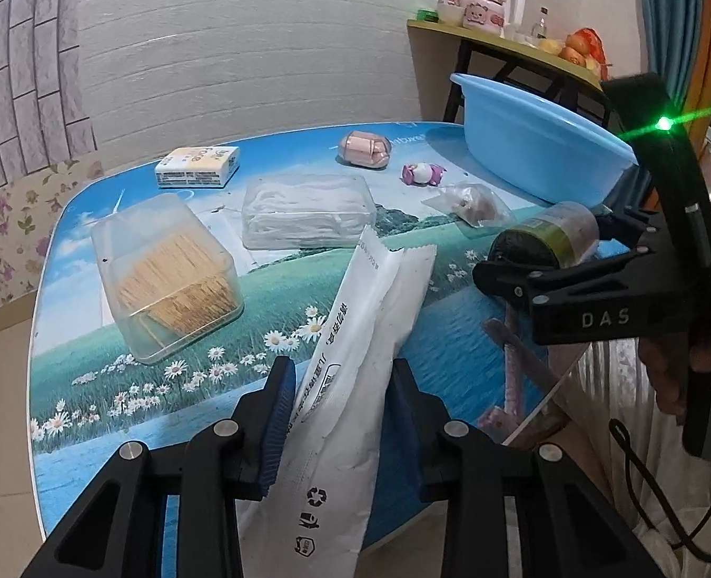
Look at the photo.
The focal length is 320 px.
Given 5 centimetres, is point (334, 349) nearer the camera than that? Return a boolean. False
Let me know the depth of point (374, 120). 94.6 centimetres
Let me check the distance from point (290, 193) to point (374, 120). 89.7 centimetres
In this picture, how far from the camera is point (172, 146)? 67.4 centimetres
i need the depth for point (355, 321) 13.3 centimetres
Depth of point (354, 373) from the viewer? 11.5 centimetres
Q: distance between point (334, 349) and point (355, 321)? 1.5 centimetres
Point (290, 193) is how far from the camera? 19.6 centimetres
